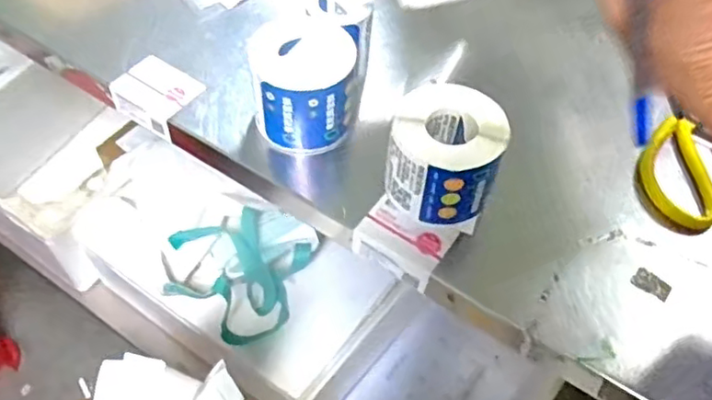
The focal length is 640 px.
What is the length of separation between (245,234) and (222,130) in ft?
1.815

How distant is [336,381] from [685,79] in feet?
3.247

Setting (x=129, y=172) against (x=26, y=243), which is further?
(x=26, y=243)

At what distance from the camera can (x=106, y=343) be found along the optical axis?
4.938 ft

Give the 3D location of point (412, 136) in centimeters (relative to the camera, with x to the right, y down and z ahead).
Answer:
(3.6, -4.0, 40.4)

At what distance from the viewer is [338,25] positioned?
46.7 cm

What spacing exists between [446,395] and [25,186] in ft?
2.807

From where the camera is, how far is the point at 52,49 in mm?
528

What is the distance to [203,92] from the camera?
0.509m

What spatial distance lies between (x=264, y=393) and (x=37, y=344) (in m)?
0.666

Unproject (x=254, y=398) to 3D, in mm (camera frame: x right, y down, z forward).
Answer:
(-182, 356, 1139)

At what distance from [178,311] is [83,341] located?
54.6 cm

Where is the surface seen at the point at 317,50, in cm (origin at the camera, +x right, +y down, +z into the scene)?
(-2.7, -10.7, 45.3)

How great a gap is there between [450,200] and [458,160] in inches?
1.19

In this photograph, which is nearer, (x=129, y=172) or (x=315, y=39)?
(x=315, y=39)

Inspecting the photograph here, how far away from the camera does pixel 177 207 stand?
3.330 feet

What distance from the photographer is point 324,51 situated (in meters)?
0.452

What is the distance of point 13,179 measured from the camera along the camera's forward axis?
113.3 cm

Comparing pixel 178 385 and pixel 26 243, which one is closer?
pixel 178 385

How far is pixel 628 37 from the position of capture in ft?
1.024

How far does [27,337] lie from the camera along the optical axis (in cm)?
145.6

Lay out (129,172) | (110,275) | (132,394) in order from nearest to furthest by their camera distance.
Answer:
(132,394) < (129,172) < (110,275)

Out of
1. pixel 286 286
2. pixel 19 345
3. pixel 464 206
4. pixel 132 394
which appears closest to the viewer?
pixel 464 206
